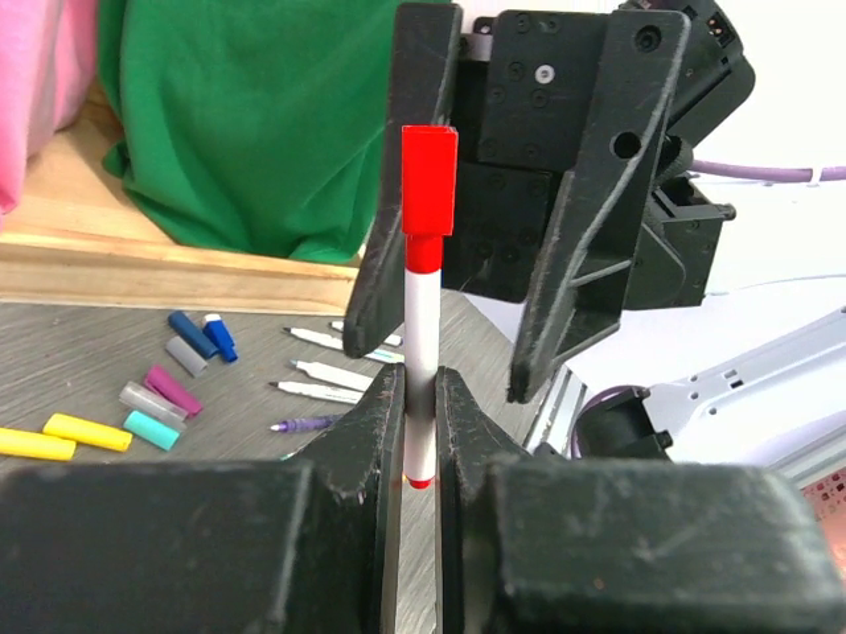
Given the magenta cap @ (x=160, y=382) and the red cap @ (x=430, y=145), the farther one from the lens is the magenta cap.
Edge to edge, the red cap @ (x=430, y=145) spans 12 millimetres.
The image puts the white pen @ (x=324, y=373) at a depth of 432 millimetres.
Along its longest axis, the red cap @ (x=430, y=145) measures 33 millimetres.
